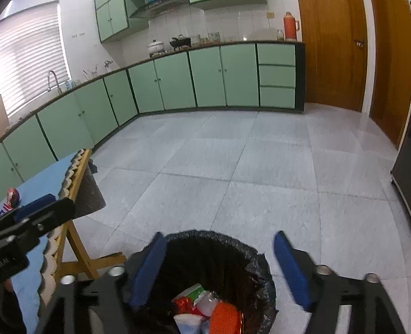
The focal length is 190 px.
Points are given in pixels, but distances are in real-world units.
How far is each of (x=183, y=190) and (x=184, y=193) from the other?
0.026 metres

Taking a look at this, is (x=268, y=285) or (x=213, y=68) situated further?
(x=213, y=68)

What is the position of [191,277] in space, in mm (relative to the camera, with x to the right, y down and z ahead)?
(-45, 320, 469)

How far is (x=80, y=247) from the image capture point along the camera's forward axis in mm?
381

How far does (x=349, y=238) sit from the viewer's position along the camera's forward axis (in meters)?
0.573

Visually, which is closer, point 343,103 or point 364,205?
point 364,205

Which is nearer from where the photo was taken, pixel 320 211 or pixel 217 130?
pixel 320 211

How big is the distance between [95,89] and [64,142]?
68.9 cm

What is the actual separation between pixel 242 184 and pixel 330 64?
2.040 m

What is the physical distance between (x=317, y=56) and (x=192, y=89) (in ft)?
5.262

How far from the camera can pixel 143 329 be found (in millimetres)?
267

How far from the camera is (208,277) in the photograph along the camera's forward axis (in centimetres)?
45.8

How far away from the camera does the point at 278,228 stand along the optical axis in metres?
0.717

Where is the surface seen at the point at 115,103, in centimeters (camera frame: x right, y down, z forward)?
(-114.7, -81.6, 205.1)

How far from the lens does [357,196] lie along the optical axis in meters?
0.742

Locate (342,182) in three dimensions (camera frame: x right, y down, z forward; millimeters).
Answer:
(792, 71, 848)

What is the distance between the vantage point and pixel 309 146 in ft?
3.907

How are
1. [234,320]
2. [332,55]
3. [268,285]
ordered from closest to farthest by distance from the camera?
[268,285]
[234,320]
[332,55]

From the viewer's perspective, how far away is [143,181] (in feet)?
3.851

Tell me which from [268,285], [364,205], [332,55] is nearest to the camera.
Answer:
[268,285]

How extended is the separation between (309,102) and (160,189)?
214.3 centimetres

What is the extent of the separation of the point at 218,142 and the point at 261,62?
3.158 ft

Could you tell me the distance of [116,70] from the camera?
1.948 m
